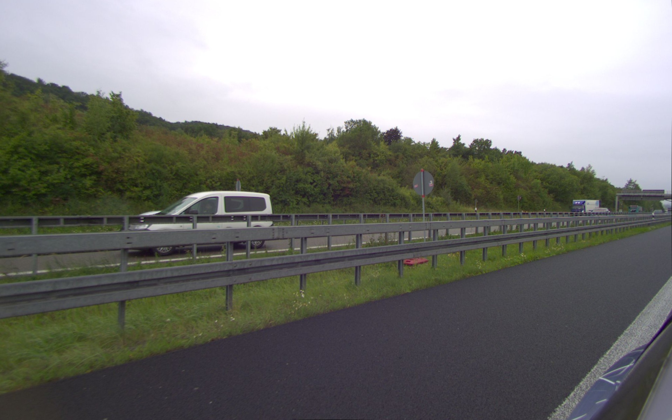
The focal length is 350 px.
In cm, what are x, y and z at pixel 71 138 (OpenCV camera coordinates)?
(-1322, -329, 1764)

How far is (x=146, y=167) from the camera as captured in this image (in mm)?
19687

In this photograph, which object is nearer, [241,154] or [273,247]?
[273,247]

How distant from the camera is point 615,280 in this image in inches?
285

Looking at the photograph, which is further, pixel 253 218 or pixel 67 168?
pixel 67 168

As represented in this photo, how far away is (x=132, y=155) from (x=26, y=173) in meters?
4.68

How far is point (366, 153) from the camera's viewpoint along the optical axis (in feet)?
225

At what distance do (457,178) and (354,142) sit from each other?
834 inches

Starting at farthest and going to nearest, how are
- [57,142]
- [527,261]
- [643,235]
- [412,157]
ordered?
[412,157] > [643,235] > [57,142] > [527,261]

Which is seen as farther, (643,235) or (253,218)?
(643,235)

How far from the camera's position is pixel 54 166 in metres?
16.8

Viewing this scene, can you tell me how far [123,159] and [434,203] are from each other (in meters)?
29.0

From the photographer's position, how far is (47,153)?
1701 cm

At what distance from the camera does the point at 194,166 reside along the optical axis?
21.5 metres

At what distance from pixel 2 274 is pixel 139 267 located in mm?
2482

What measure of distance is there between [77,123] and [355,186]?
19664 millimetres

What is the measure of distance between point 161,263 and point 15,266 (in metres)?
2.51

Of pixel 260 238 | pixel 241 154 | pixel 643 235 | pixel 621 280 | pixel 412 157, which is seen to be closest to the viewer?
pixel 260 238

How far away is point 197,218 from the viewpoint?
26.2ft

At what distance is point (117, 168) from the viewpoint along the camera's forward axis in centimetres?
1952

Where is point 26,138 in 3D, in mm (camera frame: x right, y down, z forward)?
(-14139, -3033, 16087)

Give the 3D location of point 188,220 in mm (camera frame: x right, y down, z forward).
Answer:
(-3235, 323, 7856)

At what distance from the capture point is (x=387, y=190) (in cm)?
3302
